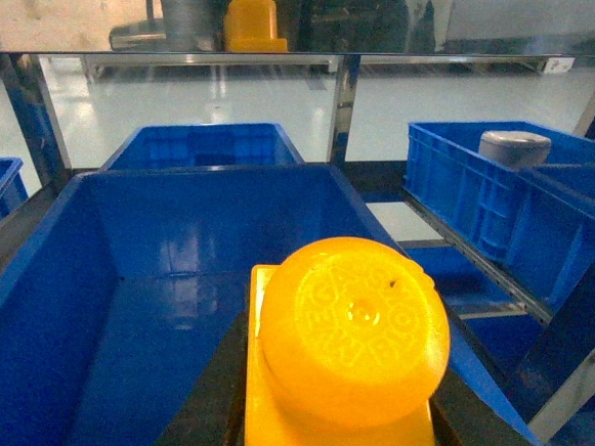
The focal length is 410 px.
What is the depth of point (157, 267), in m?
0.624
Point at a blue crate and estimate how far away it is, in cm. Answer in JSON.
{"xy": [259, 144], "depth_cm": 97.1}
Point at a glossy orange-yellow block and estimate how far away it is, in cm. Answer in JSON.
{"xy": [350, 329], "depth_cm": 6.3}
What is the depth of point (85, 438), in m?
0.408
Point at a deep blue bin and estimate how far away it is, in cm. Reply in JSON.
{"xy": [90, 340], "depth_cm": 49.1}
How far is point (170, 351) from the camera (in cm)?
50.8
